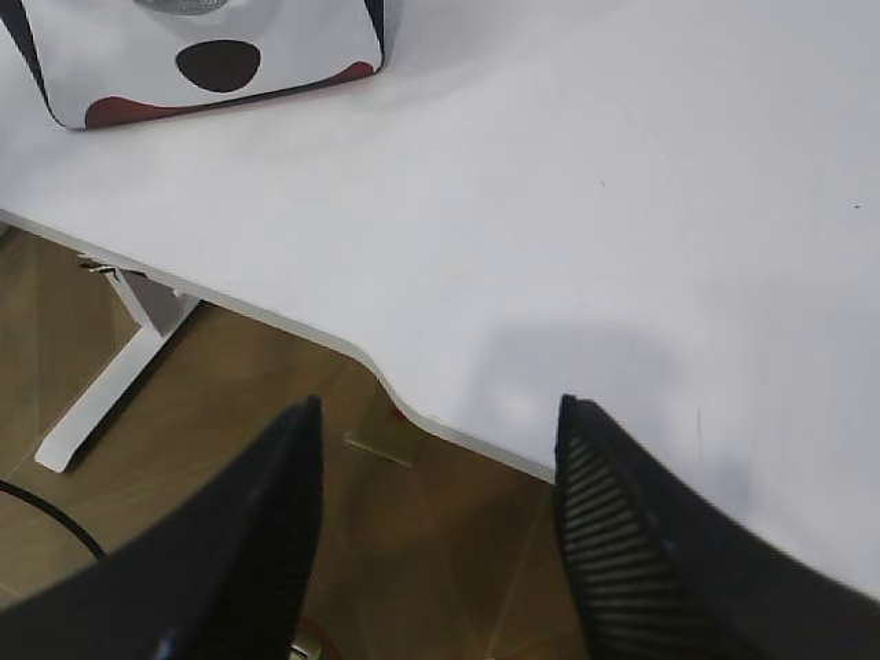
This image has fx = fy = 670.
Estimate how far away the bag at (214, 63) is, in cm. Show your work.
True size ~ 23.5 cm
Endpoints: (28, 63), (381, 63)
Size in the image = 381 - 28 = 353 px
Distance from the camera = focal length * true size / size in the image = 670 * 23.5 / 353 = 44.6 cm
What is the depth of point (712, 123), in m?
0.469
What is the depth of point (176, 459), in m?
1.174
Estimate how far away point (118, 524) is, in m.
1.107
